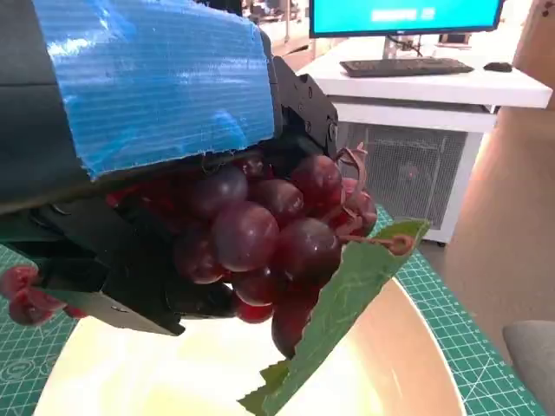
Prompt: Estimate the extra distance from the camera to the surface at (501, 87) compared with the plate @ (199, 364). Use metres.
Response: Around 0.743 m

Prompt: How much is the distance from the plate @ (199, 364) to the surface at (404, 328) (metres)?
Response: Around 0.155 m

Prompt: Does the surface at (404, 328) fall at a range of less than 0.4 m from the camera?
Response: Yes

